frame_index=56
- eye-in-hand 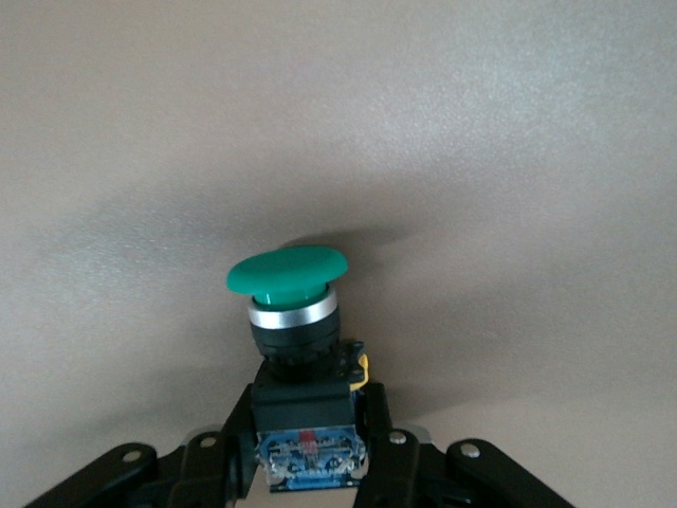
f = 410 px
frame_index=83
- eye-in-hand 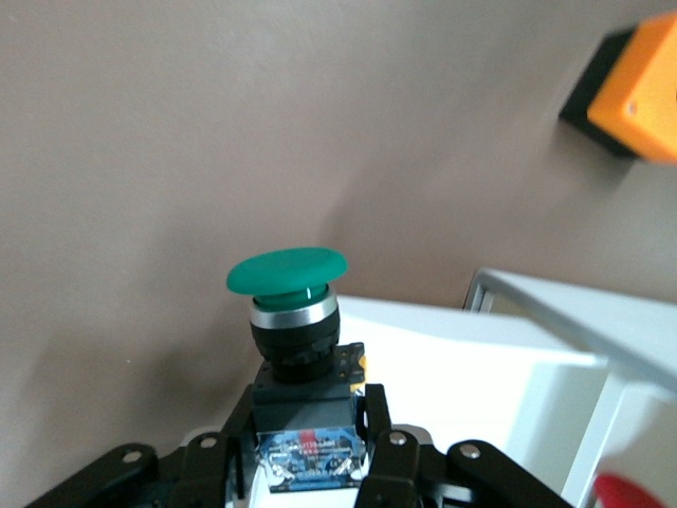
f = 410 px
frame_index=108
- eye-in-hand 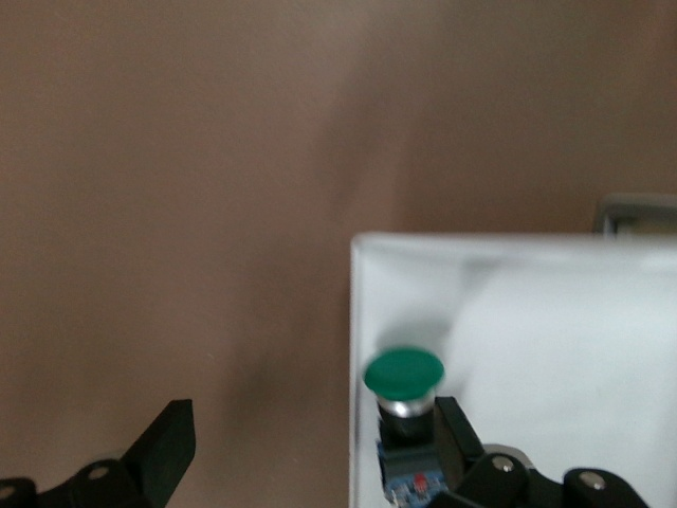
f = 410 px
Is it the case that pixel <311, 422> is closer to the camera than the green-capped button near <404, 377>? no
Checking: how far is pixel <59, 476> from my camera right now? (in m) 0.32
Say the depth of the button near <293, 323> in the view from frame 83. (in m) 0.14
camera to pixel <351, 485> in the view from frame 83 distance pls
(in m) 0.14
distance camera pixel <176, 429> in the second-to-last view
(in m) 0.34
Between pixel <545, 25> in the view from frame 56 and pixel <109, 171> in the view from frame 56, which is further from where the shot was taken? pixel <109, 171> in the view from frame 56
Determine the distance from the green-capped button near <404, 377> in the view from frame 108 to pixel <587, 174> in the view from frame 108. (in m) 0.19
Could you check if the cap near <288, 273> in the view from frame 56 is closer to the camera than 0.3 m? yes
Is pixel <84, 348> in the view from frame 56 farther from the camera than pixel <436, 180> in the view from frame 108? no
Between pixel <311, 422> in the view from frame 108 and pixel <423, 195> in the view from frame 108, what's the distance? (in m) 0.19
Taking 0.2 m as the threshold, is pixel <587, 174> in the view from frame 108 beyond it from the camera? yes
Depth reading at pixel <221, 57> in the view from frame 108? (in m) 0.26
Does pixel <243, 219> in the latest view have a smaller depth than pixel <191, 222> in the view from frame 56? no
